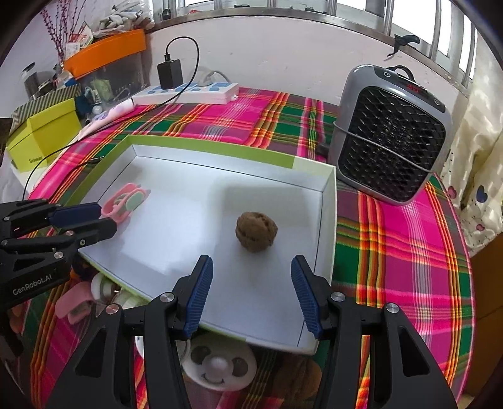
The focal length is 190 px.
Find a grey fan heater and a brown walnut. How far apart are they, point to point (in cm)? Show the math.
Grey fan heater: pixel (393, 138), depth ≈ 12.7 cm
Brown walnut: pixel (256, 231), depth ≈ 13.1 cm
Offset across the image ≈ 14.4 cm
Depth offset = 13.1 - 12.7 = 0.4 cm
Distance = sqrt(offset across the image^2 + depth offset^2) = sqrt(14.4^2 + 0.4^2) = 14.4 cm
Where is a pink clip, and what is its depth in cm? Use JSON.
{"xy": [126, 201], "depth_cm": 15.9}
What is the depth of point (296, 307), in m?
0.121
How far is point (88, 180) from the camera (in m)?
0.154
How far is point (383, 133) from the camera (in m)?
0.130
